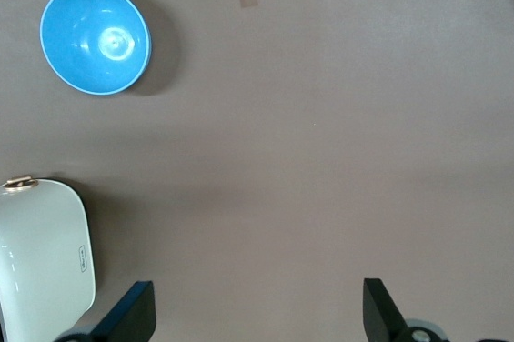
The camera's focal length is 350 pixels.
- the white appliance sideways correction: 29.6 centimeters left.
- the white appliance approach depth from the fingertips: 26.9 centimeters.
